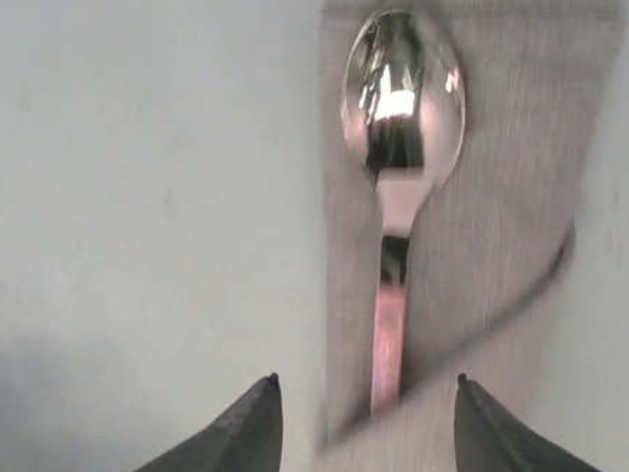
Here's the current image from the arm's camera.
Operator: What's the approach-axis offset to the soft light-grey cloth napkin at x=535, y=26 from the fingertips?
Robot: About 0.113 m along the axis.
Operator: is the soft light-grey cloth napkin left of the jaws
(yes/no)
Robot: No.
